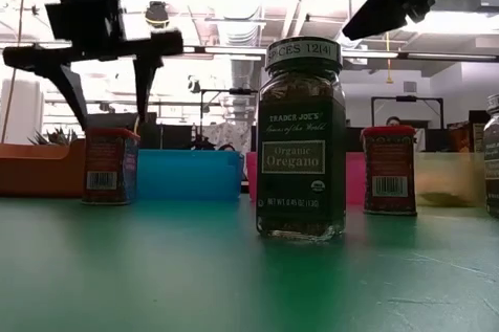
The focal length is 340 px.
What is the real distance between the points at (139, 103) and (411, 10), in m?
0.40
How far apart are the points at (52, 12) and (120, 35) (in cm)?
7.0
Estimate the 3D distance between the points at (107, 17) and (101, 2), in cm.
1.3
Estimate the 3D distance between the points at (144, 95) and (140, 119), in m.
0.03
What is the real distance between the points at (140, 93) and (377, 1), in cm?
29.7
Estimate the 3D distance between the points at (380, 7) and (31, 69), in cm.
41.4
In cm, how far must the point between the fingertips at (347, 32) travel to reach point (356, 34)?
1.8
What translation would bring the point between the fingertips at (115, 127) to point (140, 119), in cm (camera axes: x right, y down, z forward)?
2.9, -0.8, -0.2
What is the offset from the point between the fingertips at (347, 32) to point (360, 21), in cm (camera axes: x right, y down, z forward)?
0.6, -0.3, -3.3
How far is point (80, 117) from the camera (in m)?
0.38
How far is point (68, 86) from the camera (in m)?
0.37
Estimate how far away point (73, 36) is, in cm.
30.7
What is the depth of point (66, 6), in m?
0.30
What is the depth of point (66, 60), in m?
0.37
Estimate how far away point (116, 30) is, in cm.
35.4
